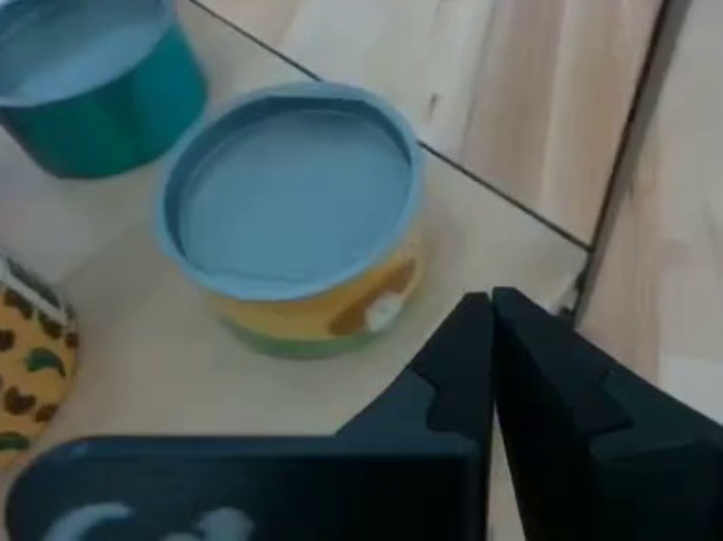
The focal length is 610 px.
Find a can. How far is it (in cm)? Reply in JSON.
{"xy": [289, 195], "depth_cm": 15.4}
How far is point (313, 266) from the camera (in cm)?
13.9
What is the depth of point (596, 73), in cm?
26.6
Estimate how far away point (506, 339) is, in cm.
8.7
